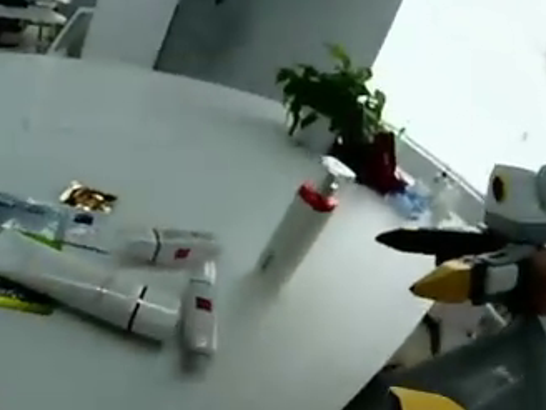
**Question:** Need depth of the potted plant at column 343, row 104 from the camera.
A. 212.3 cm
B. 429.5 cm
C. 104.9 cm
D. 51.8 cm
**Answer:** C

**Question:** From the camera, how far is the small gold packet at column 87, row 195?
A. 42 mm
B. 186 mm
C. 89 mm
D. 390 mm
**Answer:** D

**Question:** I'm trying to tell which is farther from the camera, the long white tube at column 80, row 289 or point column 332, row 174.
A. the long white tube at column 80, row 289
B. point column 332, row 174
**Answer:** B

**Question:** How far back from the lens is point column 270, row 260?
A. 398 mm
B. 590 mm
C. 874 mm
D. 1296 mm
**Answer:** A

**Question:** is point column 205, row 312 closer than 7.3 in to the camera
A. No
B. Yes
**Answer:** A

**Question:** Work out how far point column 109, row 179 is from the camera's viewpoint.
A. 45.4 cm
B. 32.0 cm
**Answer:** A

